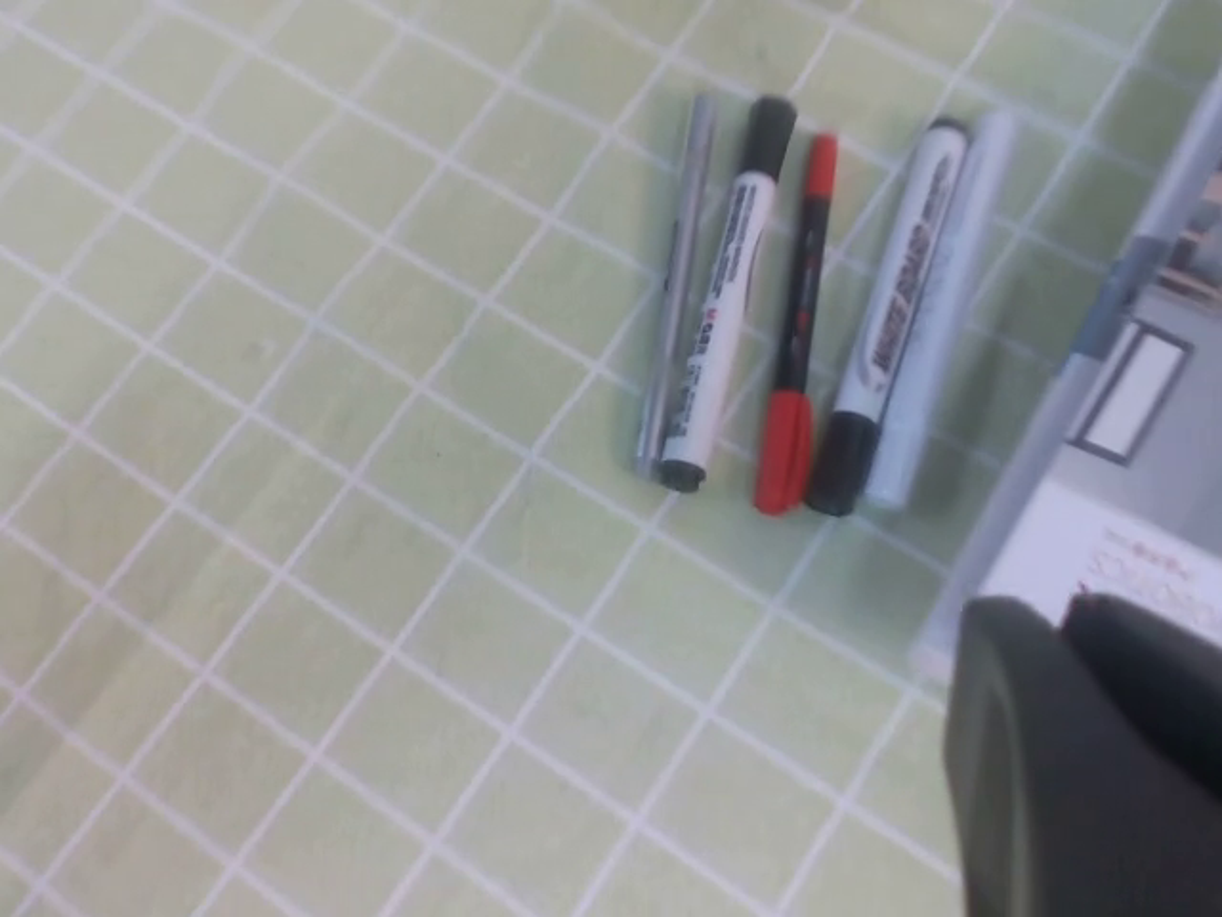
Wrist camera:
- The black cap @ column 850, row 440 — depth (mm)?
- 369 millimetres
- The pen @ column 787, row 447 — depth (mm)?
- 373 millimetres
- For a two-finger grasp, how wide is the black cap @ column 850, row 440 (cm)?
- 1.7 centimetres
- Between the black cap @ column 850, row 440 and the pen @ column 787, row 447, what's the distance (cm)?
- 2.0 centimetres
